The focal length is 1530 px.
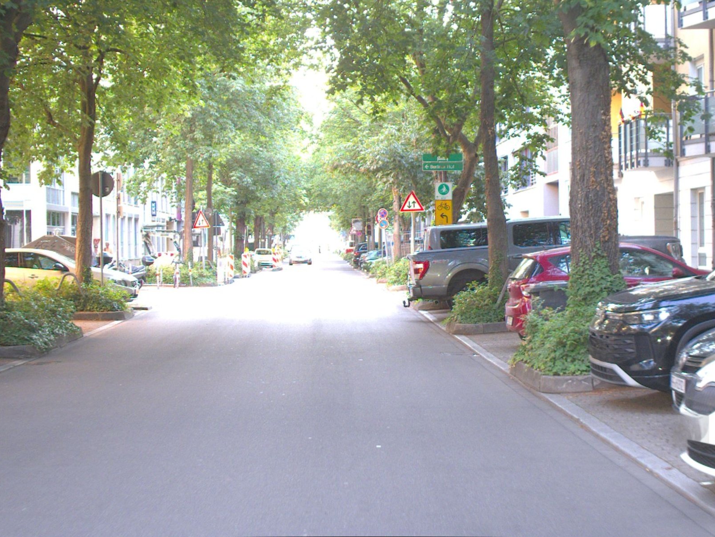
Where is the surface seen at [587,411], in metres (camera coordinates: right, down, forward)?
(2.14, 1.32, 14.29)

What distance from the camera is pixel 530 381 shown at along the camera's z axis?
58.6ft

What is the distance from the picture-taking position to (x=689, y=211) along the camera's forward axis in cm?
3814

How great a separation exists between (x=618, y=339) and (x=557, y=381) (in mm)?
1539

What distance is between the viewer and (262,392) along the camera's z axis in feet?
53.1

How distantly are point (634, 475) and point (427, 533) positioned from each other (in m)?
2.65

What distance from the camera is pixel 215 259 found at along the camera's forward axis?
2891 inches

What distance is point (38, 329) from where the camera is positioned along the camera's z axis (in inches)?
915

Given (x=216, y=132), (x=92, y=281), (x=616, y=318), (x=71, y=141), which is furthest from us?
(x=216, y=132)

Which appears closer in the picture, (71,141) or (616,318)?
(616,318)

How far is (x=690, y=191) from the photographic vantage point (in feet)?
125

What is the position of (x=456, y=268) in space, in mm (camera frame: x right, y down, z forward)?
(2035, 1, 31558)

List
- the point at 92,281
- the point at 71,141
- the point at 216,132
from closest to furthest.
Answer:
the point at 71,141, the point at 92,281, the point at 216,132

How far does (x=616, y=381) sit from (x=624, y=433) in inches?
50.9

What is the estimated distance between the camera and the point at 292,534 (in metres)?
8.17

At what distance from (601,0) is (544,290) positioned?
4679 mm

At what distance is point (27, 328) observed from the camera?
76.5 ft

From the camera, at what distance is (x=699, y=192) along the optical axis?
3749 cm

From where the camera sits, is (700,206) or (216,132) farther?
(216,132)

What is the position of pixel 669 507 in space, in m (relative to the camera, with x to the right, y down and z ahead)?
(1.89, 1.44, 9.30)

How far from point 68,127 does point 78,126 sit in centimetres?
226

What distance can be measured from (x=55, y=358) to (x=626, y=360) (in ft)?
36.8

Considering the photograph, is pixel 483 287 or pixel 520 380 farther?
pixel 483 287
